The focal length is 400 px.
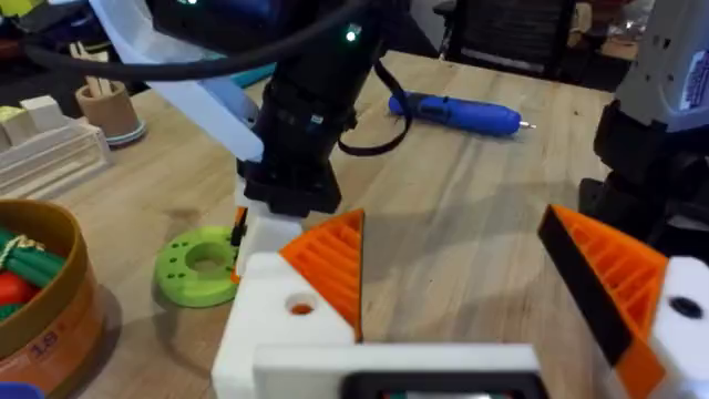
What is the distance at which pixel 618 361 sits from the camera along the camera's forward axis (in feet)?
0.385

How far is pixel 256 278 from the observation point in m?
0.163

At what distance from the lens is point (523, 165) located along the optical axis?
1.848 feet

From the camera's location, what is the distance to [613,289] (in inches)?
5.03

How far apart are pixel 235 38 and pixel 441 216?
31.6cm

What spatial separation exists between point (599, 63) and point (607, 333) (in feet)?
5.971

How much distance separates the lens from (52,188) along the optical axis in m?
0.450

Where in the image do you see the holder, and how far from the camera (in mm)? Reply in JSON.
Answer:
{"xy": [176, 273], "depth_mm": 349}

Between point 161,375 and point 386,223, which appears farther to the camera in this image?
point 386,223

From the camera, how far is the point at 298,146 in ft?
0.912

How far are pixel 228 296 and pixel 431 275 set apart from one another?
187 mm

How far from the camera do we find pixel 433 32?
217.2cm

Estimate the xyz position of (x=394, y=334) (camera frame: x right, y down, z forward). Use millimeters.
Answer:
(36, 108, 334)

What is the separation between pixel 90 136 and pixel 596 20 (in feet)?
5.816

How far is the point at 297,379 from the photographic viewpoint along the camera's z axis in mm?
118

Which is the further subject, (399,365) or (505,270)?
(505,270)

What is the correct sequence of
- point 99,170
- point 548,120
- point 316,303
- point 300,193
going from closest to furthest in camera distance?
1. point 316,303
2. point 300,193
3. point 99,170
4. point 548,120

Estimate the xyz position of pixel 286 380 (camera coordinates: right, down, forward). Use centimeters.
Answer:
(-1.9, 5.2, 11.8)
